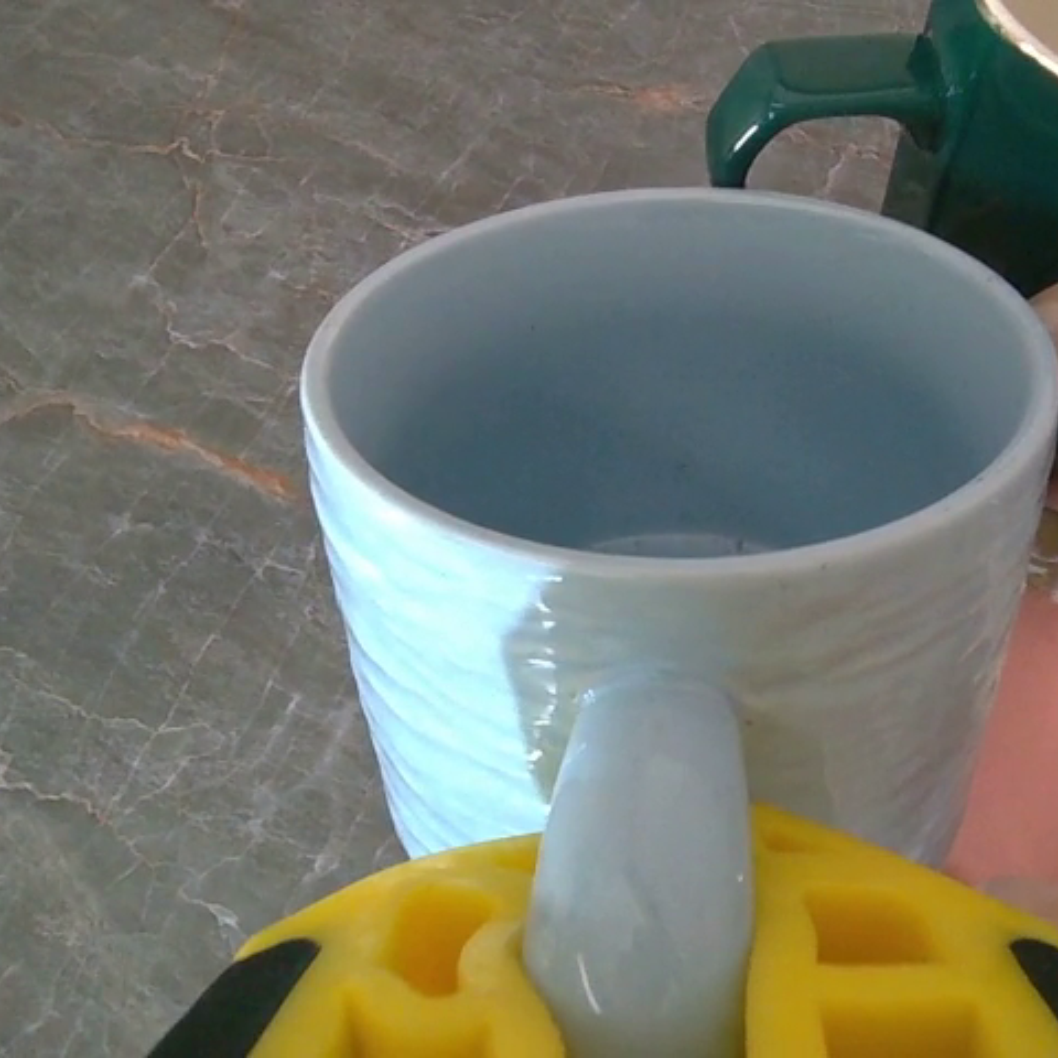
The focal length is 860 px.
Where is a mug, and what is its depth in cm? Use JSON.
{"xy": [657, 452], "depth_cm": 15.6}
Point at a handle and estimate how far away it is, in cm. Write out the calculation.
Pixel: (878, 76)
Edge pixels: (708, 123), (940, 78)
Apparent size = sqrt((940 - 708)**2 + (123 - 78)**2) = 236 px
Real size ~ 3.6 cm
Depth = focal length * real size / apparent size = 860 * 3.6 / 236 = 13.1 cm
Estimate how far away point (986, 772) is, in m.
0.18
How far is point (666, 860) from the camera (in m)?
0.06
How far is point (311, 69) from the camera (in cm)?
28.1
